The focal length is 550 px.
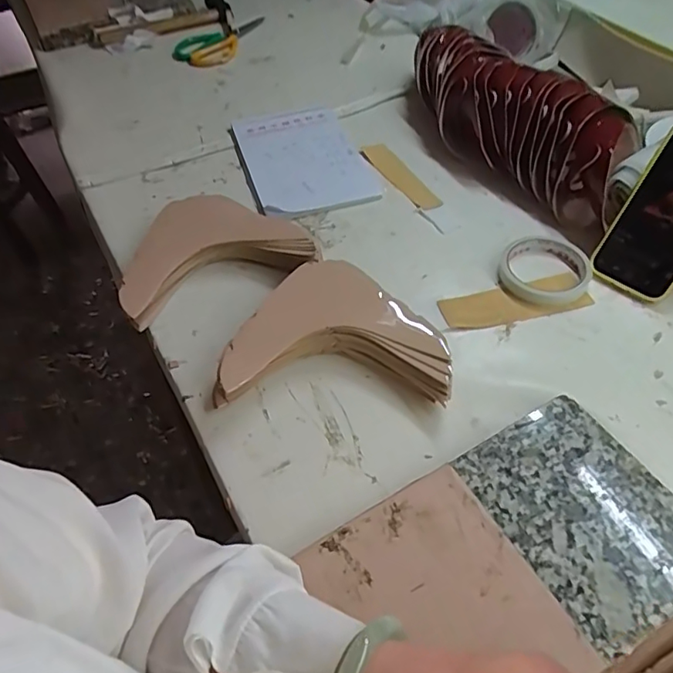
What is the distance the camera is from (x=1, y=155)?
2.029 meters

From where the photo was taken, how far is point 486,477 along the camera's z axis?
420mm

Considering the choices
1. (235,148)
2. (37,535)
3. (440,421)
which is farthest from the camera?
(235,148)

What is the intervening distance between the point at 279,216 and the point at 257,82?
379 mm

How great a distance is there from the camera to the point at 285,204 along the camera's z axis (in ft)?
2.166

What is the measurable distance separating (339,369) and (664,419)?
28.4 centimetres

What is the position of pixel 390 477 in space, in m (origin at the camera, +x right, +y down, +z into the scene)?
(0.044, 0.115, 0.452)

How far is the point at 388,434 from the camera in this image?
47.8 centimetres

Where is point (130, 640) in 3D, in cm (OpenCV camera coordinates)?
(-11.2, 16.5, 29.9)

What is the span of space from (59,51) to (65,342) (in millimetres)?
766

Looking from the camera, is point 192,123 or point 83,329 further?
point 83,329

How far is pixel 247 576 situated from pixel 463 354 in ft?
0.968

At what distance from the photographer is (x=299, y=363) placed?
52.2cm

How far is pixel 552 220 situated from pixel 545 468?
0.323 meters

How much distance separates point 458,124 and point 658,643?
0.588 m

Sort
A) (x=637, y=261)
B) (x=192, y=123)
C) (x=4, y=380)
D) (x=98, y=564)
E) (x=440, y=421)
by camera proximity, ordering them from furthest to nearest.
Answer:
(x=4, y=380) > (x=192, y=123) > (x=637, y=261) > (x=440, y=421) > (x=98, y=564)

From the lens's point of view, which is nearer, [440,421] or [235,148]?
[440,421]

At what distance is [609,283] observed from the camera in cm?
56.1

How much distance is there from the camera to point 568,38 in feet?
2.699

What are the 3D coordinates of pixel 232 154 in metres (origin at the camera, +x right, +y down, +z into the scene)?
(-0.141, -0.247, 0.752)

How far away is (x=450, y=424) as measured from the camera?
18.84 inches

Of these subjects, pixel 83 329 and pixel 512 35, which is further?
pixel 83 329

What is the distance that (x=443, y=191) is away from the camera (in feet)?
2.196
